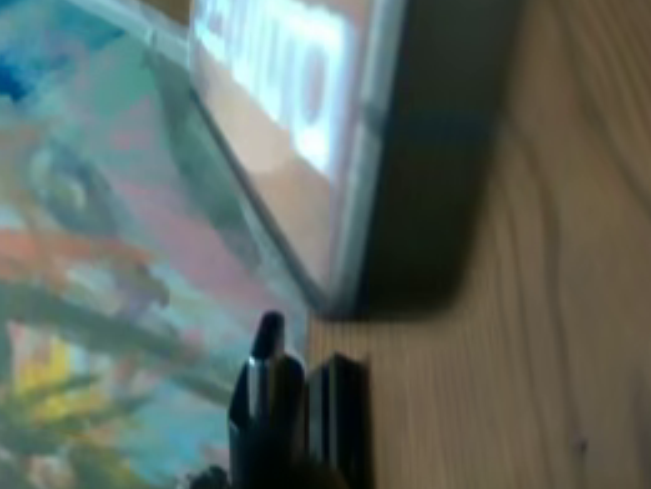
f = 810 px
### Give me the range from the camera to point (332, 410). (in centimetres)
Approx. 48.0 cm

### How far off is point (183, 275) from whoever took this picture? (in centimetres)
Approx. 100.0 cm

### Quick one: point (175, 407) or point (457, 412), which is farther out from the camera?
Point (175, 407)

### How far is point (208, 283) from where the picture was taken? (in centimetres)
Approx. 100.9 cm

### Would you say point (178, 278) sits under 70 cm away from the camera? Yes or no?
No

